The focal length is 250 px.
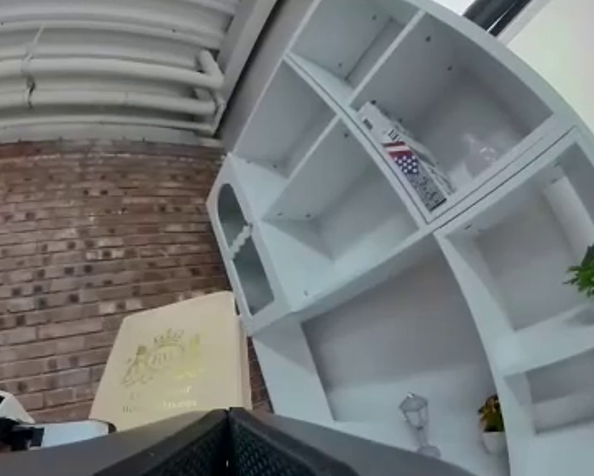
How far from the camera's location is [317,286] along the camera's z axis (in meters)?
0.783

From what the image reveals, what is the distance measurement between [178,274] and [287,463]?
1.024m

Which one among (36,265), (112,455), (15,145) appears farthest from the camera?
(15,145)

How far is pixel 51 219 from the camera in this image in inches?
28.77

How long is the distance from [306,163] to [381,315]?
1.788 ft

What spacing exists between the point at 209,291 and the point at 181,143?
104.9cm

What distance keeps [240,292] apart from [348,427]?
69.6 centimetres

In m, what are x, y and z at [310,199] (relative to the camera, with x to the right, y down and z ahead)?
(0.046, -0.124, 0.825)

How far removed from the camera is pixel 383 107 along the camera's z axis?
59.3 cm

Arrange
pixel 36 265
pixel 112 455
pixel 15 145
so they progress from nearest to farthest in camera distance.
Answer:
pixel 112 455 < pixel 36 265 < pixel 15 145

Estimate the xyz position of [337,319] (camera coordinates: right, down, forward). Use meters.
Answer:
(0.165, 0.310, 0.953)

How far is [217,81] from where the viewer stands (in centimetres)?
125.0

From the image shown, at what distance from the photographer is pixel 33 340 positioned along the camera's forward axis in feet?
1.546

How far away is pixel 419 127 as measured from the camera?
0.674m

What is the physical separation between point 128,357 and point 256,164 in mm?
890

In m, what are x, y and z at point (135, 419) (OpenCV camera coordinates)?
(-0.131, 0.154, 0.144)

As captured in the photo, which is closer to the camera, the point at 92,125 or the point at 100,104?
the point at 100,104

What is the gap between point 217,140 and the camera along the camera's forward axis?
1.712m

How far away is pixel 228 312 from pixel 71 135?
154.6cm

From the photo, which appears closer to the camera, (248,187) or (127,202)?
(248,187)

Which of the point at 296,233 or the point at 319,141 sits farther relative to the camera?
the point at 296,233

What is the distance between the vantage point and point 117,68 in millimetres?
899

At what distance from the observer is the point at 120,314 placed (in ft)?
2.356
